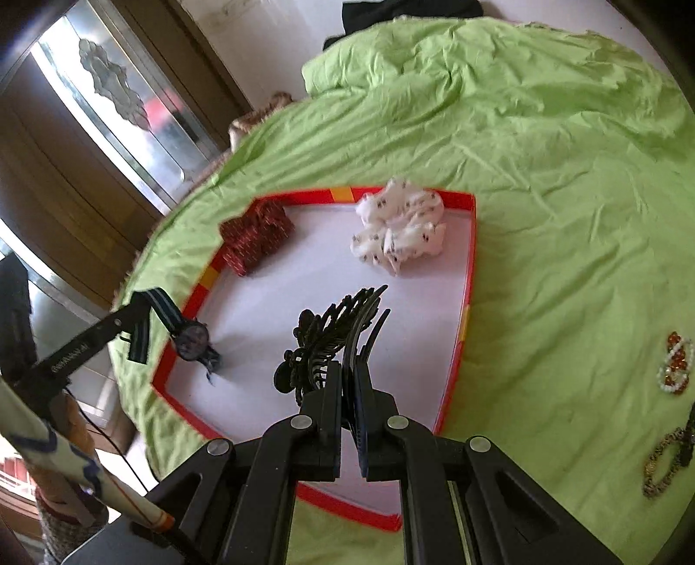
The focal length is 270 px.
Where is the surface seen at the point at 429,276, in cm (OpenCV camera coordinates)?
(6.9, -1.9, 20.5)

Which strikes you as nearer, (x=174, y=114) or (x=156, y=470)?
(x=156, y=470)

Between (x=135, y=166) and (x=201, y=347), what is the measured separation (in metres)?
0.91

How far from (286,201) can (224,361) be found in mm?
199

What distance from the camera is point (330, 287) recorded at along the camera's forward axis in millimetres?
231

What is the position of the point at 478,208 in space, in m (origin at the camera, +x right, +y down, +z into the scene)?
(0.135, -0.090, 0.229)

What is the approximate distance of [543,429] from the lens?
0.398 feet

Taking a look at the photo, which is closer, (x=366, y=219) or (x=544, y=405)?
(x=544, y=405)

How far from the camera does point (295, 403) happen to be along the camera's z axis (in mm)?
189

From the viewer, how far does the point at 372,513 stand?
0.13 metres

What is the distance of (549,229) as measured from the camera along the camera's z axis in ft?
0.62

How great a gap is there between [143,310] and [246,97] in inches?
44.69

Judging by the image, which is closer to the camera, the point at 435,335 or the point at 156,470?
the point at 435,335

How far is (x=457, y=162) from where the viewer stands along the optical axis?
27.0cm

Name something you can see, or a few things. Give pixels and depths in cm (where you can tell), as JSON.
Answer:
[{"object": "white patterned scrunchie", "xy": [401, 227], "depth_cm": 19.9}, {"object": "black ornate hair clip", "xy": [335, 330], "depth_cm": 14.5}, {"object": "dark beaded bracelet", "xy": [667, 456]}, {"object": "watch", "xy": [192, 337], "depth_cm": 19.9}, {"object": "red dotted scrunchie", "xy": [256, 233], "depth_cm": 26.9}, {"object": "red-rimmed white tray", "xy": [464, 304], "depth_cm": 16.6}]

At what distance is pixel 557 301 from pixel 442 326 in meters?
0.10

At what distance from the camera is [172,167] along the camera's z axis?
765mm

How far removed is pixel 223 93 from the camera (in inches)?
30.31
